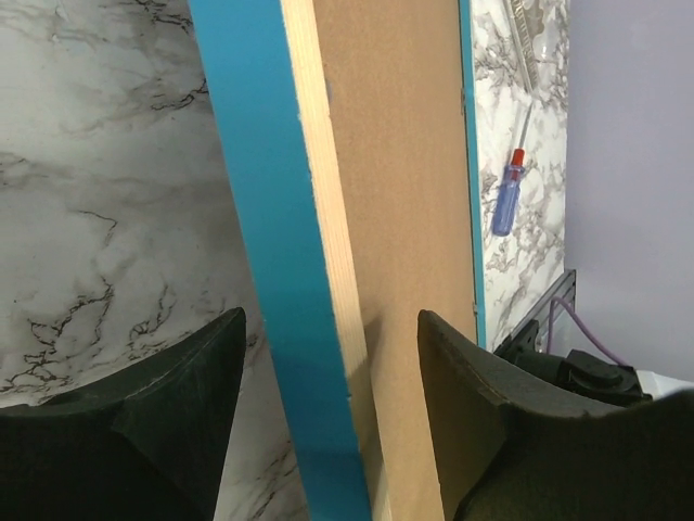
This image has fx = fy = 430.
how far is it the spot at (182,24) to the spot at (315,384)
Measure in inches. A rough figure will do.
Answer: 6
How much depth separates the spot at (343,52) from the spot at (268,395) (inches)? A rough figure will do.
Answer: 4
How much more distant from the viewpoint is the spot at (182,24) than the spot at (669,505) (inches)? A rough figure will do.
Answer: 6
